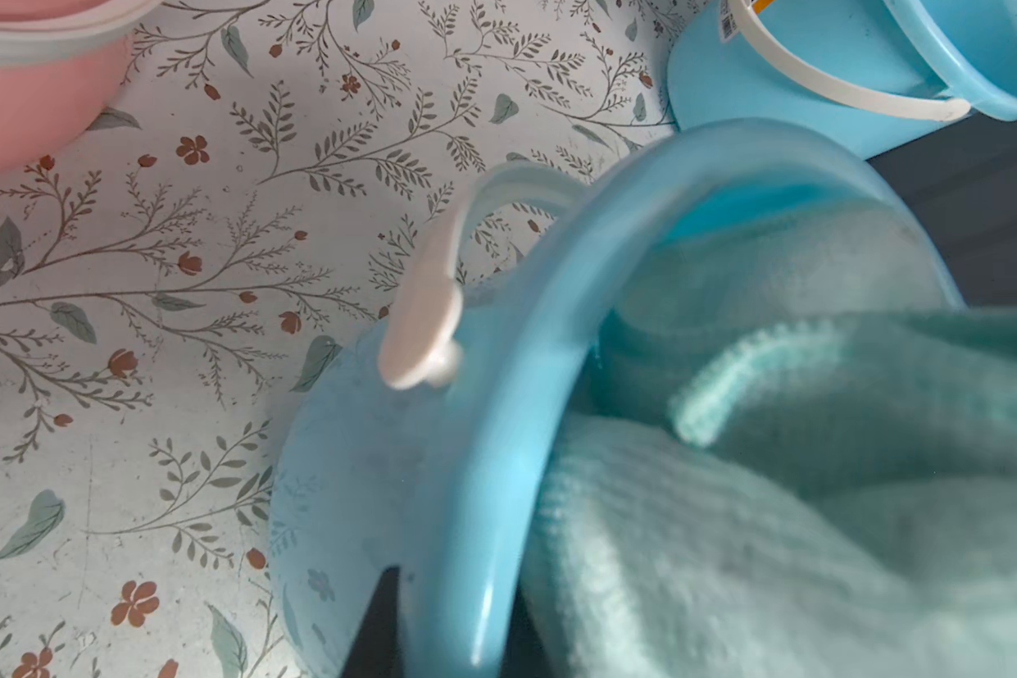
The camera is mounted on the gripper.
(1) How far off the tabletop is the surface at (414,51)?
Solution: approximately 0.0 inches
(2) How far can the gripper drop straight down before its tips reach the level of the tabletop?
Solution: approximately 7.3 inches
